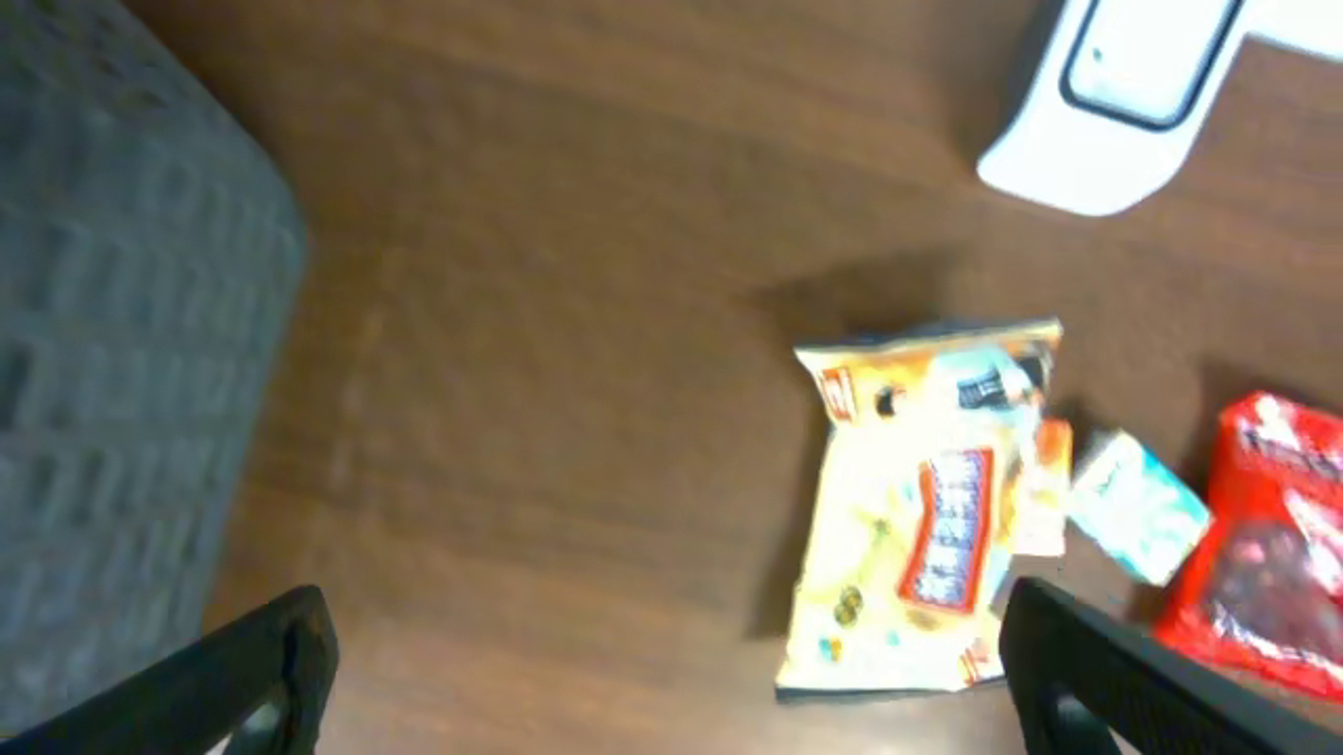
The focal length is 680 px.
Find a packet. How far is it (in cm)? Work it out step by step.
Location: (934, 395)
Opposite edges: (907, 688), (930, 330)
Apparent span = √((930 - 907)² + (688 - 330)²) = 359 px
True span ≈ 17.9 cm
Distance = focal length · true span / apparent span = 680 · 17.9 / 359 = 33.9 cm
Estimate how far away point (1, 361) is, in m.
0.19
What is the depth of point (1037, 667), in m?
0.09
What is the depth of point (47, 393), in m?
0.21
